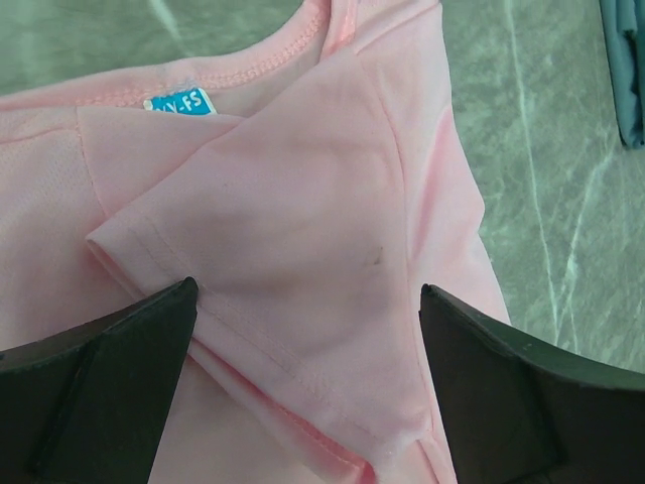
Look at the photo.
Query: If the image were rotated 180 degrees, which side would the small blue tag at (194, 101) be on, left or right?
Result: right
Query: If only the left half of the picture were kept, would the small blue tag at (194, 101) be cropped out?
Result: no
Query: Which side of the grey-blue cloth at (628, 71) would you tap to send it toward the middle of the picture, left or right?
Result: right
